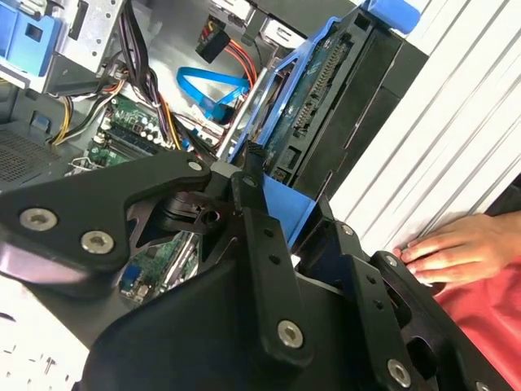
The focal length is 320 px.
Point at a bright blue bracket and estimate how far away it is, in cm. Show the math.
Position in the image: (28, 40)
Opposite edges: (14, 65), (29, 17)
Size in the image = sqrt((29 - 14)^2 + (65 - 17)^2) = 50 px
Real size: about 3.8 cm
Depth = focal length * real size / size in the image = 320 * 3.8 / 50 = 24.3 cm
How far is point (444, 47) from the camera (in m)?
0.399
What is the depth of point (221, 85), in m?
0.413
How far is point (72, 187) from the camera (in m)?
0.077
